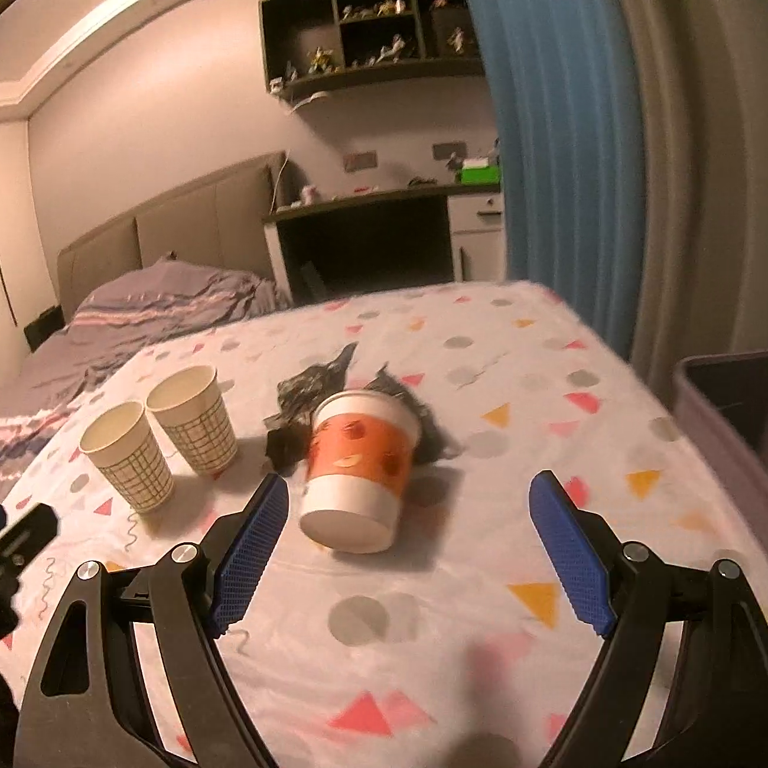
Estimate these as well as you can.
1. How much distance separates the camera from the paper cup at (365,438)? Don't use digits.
two hundred three millimetres
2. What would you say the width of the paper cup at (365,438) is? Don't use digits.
fifty-eight millimetres
